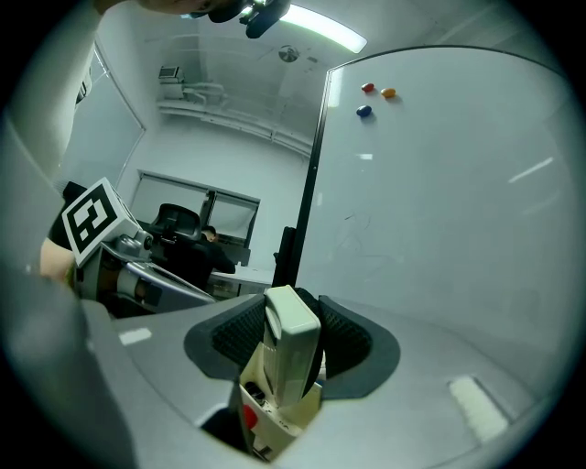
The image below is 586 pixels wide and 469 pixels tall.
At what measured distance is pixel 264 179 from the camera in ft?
6.956

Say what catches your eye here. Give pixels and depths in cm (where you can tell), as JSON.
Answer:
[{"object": "box", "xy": [273, 420]}, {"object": "eraser", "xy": [291, 353], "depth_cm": 7.3}]

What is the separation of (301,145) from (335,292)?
241.5cm

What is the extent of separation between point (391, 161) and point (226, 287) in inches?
104.00

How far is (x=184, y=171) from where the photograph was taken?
1739mm

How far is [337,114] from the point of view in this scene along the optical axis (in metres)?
0.238

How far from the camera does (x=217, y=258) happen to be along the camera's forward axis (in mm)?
1199

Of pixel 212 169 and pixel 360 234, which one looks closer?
pixel 360 234

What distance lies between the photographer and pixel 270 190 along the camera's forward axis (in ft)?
7.050

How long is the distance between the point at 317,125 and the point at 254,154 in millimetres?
2167

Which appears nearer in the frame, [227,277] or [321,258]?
[321,258]

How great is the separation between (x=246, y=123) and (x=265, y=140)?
0.421 m

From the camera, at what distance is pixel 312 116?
2.116 m

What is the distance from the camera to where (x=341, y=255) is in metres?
0.172

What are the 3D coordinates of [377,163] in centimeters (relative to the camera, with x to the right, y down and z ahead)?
(11.9, -9.3, 16.6)

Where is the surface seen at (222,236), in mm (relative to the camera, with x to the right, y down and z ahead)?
(-1164, 125, 2156)

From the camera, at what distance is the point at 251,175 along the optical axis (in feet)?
6.763

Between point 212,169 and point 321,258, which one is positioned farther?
point 212,169
